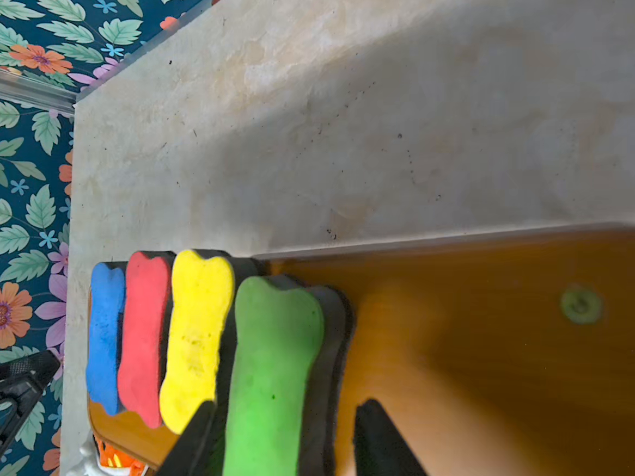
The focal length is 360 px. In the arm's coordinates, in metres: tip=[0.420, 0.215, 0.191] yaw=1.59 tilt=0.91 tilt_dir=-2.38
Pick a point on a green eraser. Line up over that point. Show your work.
Green eraser: pixel (269, 345)
Spot straight below the gripper: (317, 401)
Error right in the image ≈ -0.015 m
Error up in the image ≈ 0.014 m
Image right, in the arm's axes = (cos(yaw), sin(yaw)) = (cos(1.59), sin(1.59)) = (-0.019, 1.000)
Image up, in the arm's axes = (-sin(yaw), cos(yaw)) = (-1.000, -0.019)
Move = error right × image right + error up × image up = -0.015 × (-0.019, 1.000) + 0.014 × (-1.000, -0.019) = (-0.014, -0.015) m
Goal = tip + move = (0.420, 0.215) + (-0.014, -0.015) = (0.406, 0.200) m
Distance to move = √((-0.014)² + (-0.015)²) = 0.021 m
Lined up before moving (within 0.02 m)? 0.021 ≥ 0.02, so no
